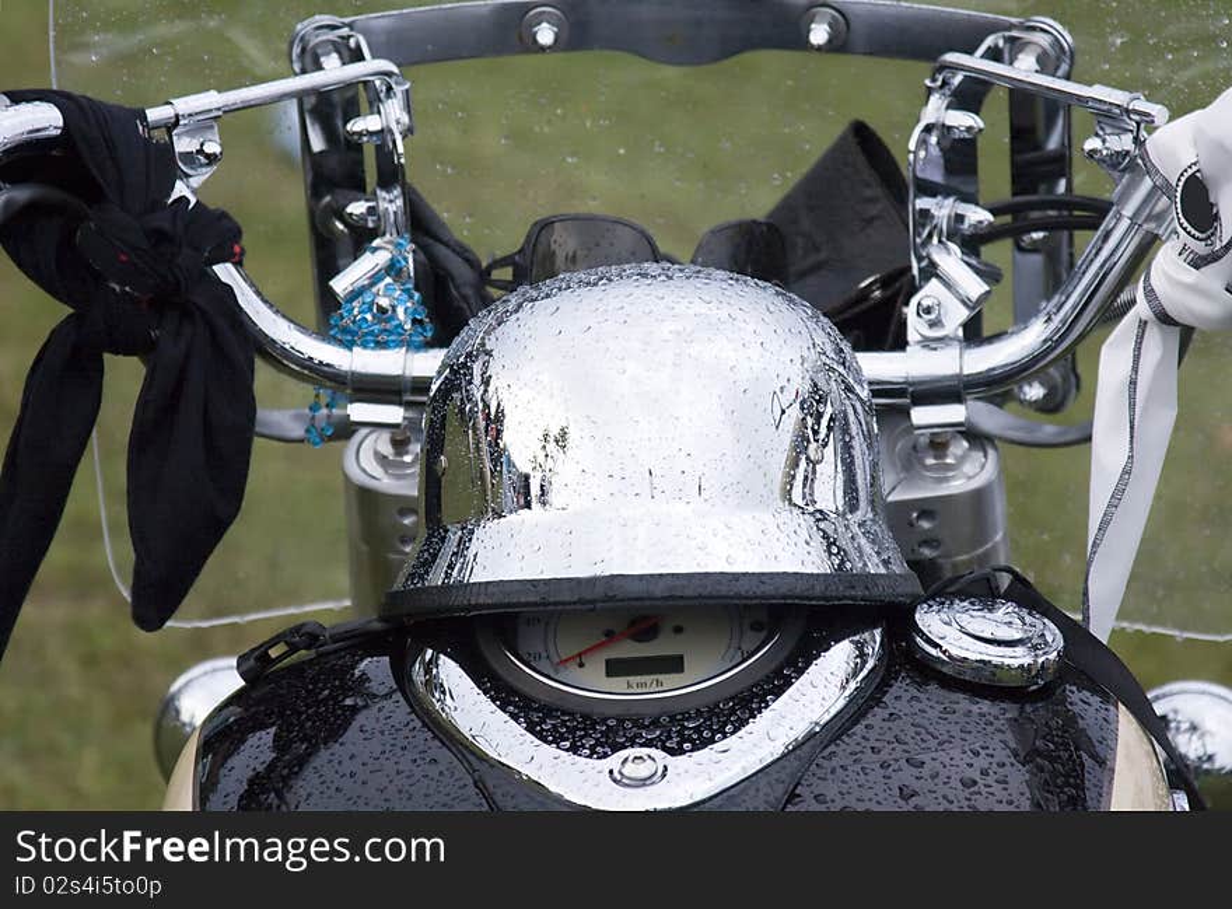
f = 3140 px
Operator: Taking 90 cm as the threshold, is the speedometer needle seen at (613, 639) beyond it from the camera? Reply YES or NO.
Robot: YES
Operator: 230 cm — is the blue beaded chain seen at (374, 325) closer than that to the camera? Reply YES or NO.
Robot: YES
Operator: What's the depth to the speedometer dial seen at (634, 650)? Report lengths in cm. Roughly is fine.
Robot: about 141 cm
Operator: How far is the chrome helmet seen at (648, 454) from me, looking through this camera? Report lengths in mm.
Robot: about 1409 mm
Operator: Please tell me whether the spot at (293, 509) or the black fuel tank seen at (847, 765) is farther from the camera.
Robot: the spot at (293, 509)
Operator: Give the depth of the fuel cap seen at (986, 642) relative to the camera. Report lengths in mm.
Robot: about 1409 mm
